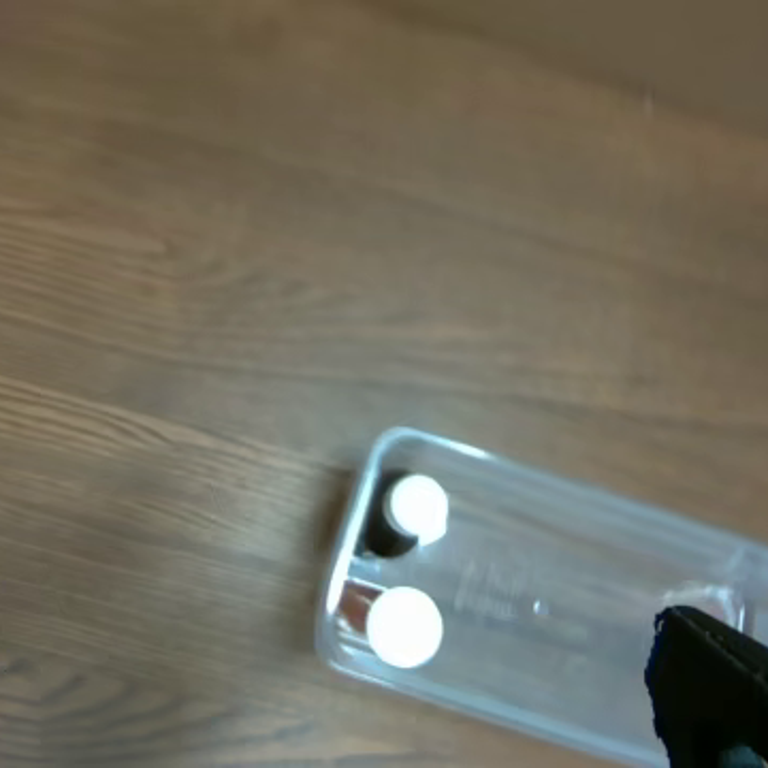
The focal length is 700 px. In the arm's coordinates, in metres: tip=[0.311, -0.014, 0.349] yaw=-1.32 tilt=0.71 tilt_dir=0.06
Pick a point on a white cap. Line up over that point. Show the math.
White cap: pixel (402, 617)
Going straight down, the gripper lands at: (218, 572)
Offset right in the picture ≈ 0.076 m
Offset up in the picture ≈ -0.016 m
Picture right, in the arm's axes = (cos(yaw), sin(yaw)) = (cos(-1.32), sin(-1.32)) = (0.248, -0.969)
Picture up, in the arm's axes = (-sin(yaw), cos(yaw)) = (0.969, 0.248)
Move = offset right · picture right + offset up · picture up = 0.076 · (0.248, -0.969) + (-0.016) · (0.969, 0.248) = (0.003, -0.078) m
Goal = tip + move = (0.311, -0.014) + (0.003, -0.078) = (0.314, -0.092) m
Distance to move = √(0.003² + (-0.078)²) = 0.078 m
Lined up before the move (within 0.02 m)? 0.078 ≥ 0.02, so no
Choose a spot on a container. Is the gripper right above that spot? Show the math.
Container: pixel (553, 564)
Going straight down, the gripper lands at: (218, 572)
Offset right in the picture ≈ 0.227 m
Offset up in the picture ≈ 0.007 m
Picture right, in the arm's axes = (cos(yaw), sin(yaw)) = (cos(-1.32), sin(-1.32)) = (0.248, -0.969)
Picture up, in the arm's axes = (-sin(yaw), cos(yaw)) = (0.969, 0.248)
Move = offset right · picture right + offset up · picture up = 0.227 · (0.248, -0.969) + 0.007 · (0.969, 0.248) = (0.063, -0.218) m
Goal = tip + move = (0.311, -0.014) + (0.063, -0.218) = (0.374, -0.232) m
Distance to move = √(0.063² + (-0.218)²) = 0.227 m
Lined up (within 0.02 m)? 0.227 ≥ 0.02, so no
